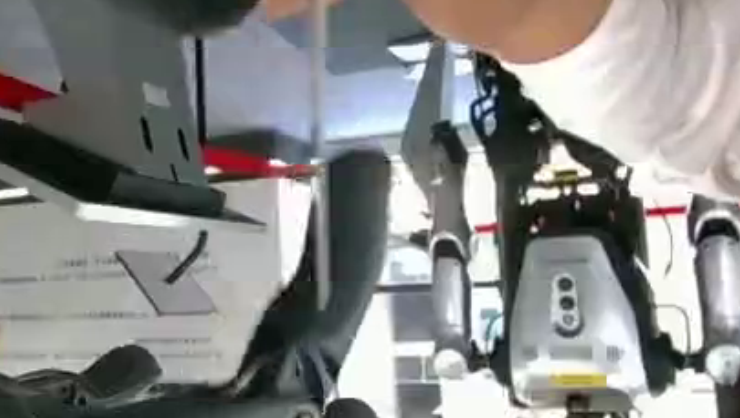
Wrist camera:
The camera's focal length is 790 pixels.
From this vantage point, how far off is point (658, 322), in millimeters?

1860 millimeters

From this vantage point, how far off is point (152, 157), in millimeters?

1018 millimeters

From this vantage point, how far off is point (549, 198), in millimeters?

2041 millimeters

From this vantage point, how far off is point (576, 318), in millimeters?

1817 millimeters

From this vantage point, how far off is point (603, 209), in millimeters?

1972 millimeters

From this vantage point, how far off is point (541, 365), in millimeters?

1828 millimeters

